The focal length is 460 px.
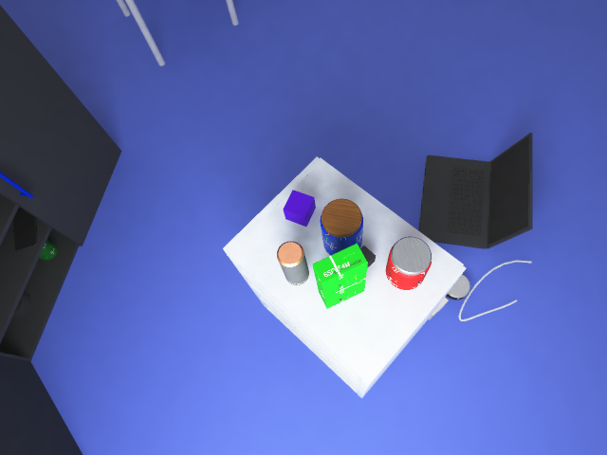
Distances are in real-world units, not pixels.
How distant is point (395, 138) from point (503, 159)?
1.284 ft

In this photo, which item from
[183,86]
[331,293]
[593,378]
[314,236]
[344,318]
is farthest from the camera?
[183,86]

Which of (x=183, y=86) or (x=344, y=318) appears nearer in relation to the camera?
(x=344, y=318)

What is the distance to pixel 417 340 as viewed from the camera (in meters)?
1.45

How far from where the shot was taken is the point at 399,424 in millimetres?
1356

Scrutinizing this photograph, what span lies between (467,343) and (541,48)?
1.26 metres

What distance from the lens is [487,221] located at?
5.150 feet

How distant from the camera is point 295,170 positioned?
5.689 feet

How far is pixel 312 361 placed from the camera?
1450 millimetres

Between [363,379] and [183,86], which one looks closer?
[363,379]

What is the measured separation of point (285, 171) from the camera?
173.7 centimetres

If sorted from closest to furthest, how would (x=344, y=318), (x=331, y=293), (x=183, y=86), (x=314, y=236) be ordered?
(x=331, y=293), (x=344, y=318), (x=314, y=236), (x=183, y=86)

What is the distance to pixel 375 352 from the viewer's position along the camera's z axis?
0.91 metres

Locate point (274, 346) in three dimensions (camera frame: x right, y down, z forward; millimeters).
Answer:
(-94, 386, 1480)

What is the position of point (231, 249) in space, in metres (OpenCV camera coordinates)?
(-0.162, 0.050, 1.031)

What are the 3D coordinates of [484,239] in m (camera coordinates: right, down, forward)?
(0.612, 0.040, 1.545)

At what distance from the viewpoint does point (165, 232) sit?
5.510ft

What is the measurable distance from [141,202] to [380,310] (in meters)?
1.14

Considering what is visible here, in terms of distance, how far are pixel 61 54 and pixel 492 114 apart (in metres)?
1.90

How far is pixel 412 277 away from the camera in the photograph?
2.867 ft

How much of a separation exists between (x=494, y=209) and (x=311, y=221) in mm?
808

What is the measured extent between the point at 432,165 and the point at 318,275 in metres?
1.04

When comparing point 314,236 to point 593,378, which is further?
point 593,378
